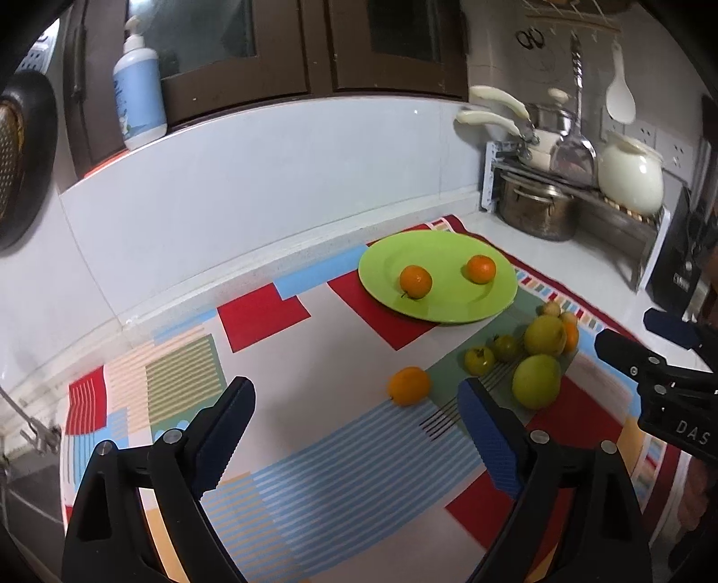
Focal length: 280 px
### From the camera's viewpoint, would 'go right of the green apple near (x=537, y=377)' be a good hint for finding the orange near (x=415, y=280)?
no

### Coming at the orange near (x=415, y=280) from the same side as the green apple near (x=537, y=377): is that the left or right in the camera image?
right

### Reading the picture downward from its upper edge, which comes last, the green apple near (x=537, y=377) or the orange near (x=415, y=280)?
the green apple

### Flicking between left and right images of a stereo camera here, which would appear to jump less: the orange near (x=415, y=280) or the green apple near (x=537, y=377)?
the orange

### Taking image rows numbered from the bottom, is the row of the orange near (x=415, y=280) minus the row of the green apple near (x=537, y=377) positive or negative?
positive

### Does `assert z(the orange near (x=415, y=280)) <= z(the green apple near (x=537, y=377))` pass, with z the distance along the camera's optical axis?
no

